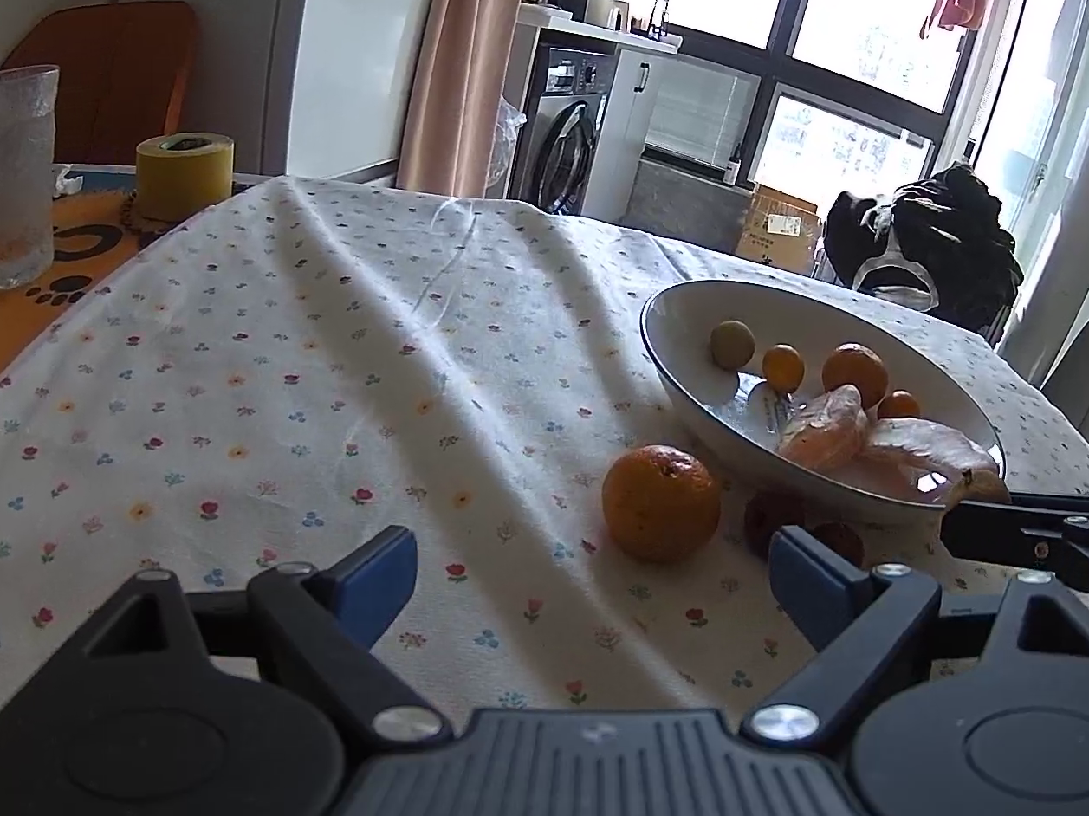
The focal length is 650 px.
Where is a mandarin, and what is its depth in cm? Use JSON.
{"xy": [660, 502], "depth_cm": 21.7}
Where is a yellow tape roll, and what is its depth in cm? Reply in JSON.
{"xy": [184, 175], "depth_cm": 37.6}
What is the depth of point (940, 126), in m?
2.356
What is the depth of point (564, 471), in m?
0.263
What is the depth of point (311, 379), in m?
0.269
